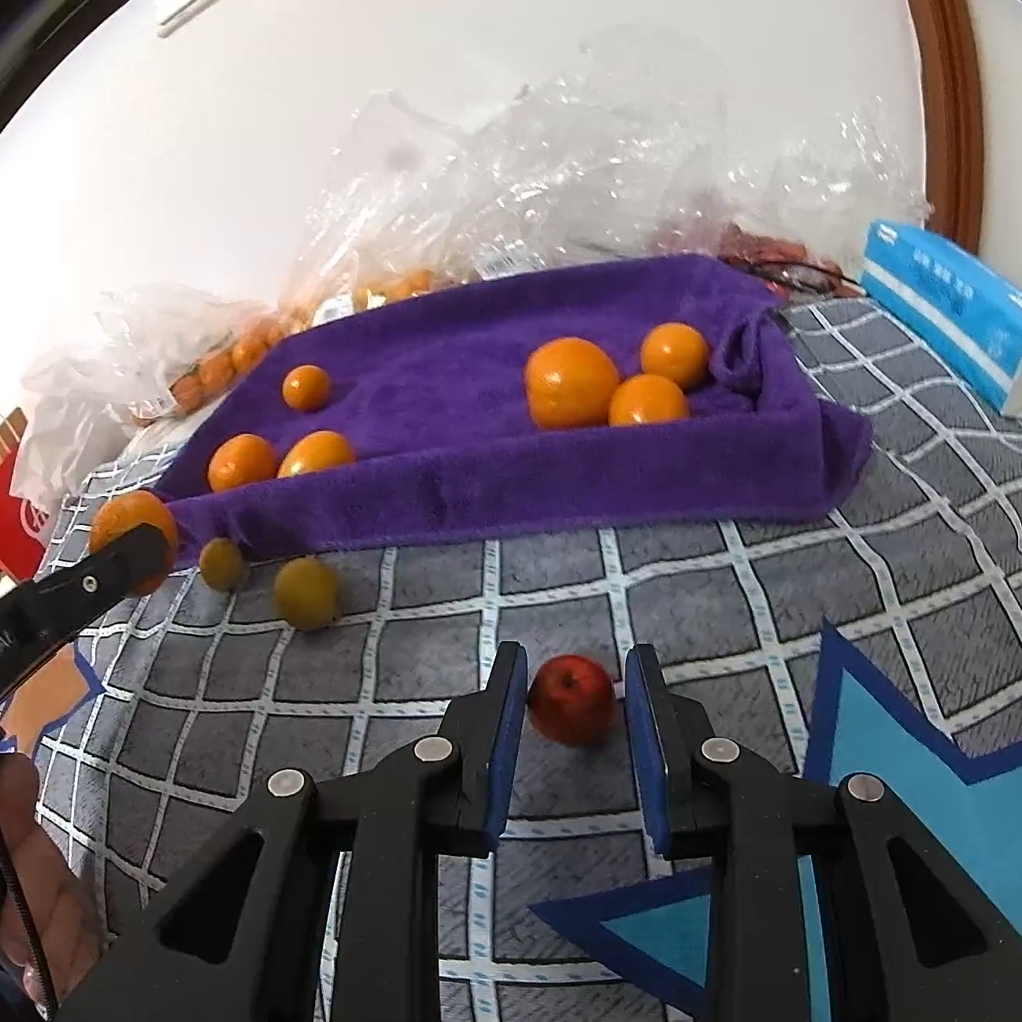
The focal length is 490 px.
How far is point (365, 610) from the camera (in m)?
0.164
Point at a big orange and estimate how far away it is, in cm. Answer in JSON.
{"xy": [572, 376], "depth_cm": 18.4}
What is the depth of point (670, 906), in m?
0.084
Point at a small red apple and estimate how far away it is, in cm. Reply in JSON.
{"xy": [572, 693], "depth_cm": 10.3}
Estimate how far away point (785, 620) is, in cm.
13.3
